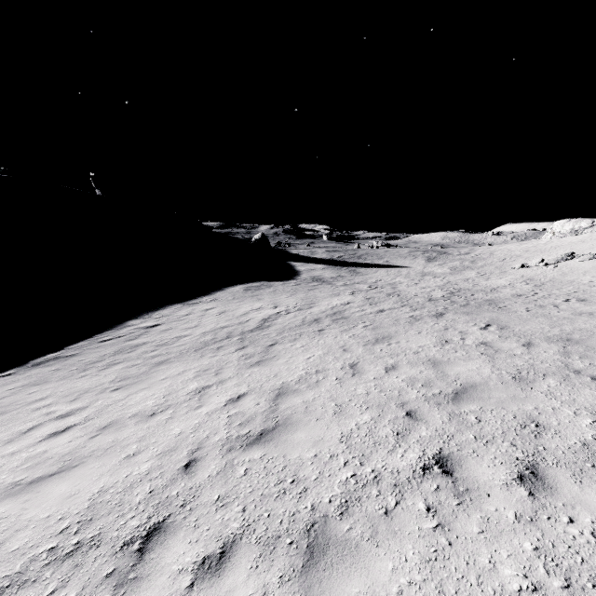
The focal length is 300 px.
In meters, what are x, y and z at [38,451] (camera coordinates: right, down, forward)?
(-5.56, 3.29, 6.39)

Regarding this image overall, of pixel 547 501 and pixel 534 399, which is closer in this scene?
pixel 547 501

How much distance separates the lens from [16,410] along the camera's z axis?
28.4 feet

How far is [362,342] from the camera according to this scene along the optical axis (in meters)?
10.4

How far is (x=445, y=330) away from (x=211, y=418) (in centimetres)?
843

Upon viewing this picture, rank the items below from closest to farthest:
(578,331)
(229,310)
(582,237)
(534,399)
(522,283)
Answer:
(534,399)
(578,331)
(229,310)
(522,283)
(582,237)

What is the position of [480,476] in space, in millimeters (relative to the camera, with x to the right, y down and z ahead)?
(2516, 2452, 4098)

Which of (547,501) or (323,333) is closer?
(547,501)

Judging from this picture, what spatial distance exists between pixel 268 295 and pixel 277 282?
8.18 m

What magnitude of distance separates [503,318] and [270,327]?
959cm

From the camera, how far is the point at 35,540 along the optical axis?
4133mm

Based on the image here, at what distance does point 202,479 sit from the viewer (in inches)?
192

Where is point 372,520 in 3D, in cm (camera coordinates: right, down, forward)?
(93, 275, 369)

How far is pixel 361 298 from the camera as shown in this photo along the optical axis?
751 inches

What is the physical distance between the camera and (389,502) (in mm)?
3904

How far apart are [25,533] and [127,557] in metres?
1.89

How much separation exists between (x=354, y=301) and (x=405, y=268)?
2235cm

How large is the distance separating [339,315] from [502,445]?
412 inches

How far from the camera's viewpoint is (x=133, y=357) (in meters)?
12.1

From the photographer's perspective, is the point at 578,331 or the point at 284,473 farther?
the point at 578,331

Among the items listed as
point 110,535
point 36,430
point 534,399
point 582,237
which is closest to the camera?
point 110,535

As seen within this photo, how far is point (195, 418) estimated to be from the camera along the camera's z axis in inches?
271

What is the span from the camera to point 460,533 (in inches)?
133
